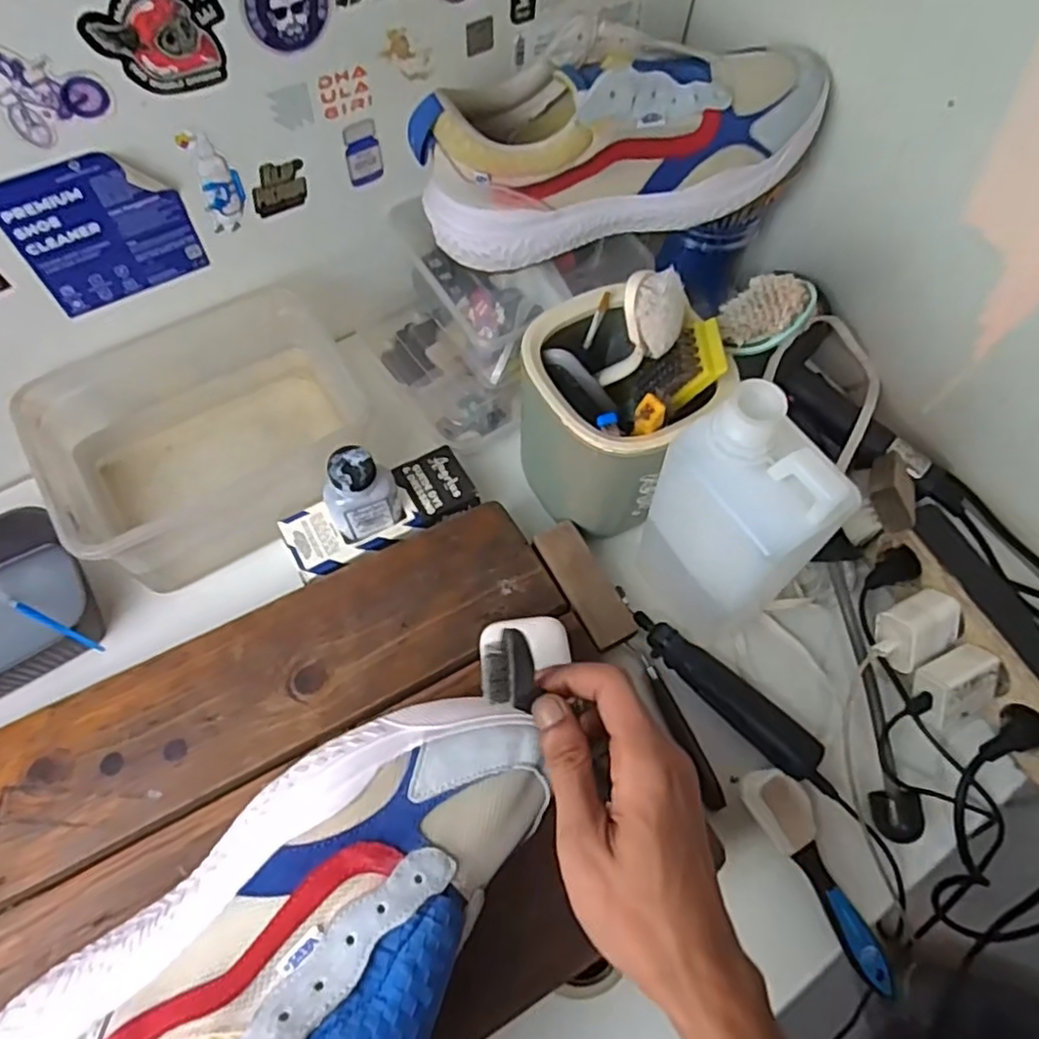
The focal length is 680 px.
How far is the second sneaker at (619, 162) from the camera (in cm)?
48.0
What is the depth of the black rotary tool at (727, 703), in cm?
47.2
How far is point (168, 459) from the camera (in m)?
0.464
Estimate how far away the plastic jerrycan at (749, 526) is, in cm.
42.3
